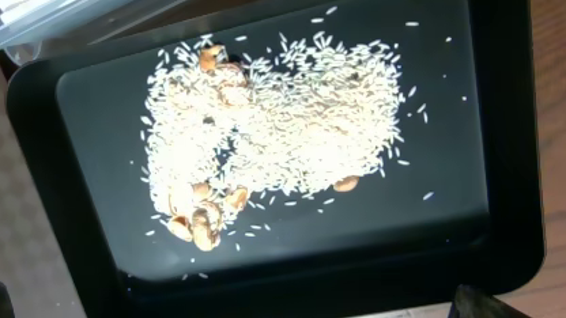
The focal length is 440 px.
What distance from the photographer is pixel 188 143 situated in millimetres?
272

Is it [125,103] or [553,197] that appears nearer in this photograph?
[125,103]

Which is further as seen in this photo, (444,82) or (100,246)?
(100,246)

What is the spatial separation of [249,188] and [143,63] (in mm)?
102

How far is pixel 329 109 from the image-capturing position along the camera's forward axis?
0.882 ft

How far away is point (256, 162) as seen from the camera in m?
0.277

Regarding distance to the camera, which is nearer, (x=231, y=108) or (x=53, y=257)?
(x=231, y=108)

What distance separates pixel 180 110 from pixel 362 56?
0.112 meters

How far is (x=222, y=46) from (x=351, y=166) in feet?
0.351

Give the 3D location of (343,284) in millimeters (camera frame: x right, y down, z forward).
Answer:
(38, 82, 295)

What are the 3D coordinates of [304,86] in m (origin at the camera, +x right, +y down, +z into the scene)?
(0.011, -0.043, 0.265)

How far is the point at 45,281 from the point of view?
301 mm

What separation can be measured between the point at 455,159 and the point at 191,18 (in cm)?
18.0

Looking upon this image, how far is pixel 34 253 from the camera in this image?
0.294 m

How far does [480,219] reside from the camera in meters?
0.295

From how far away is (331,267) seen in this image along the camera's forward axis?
0.991 feet

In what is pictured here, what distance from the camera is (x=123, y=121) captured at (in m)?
0.269

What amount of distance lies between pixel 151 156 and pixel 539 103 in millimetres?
234

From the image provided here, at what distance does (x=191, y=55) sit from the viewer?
25.8 cm

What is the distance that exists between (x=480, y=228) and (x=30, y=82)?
0.947 ft

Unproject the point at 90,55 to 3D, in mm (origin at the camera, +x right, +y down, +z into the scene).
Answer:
(-114, -62, 249)
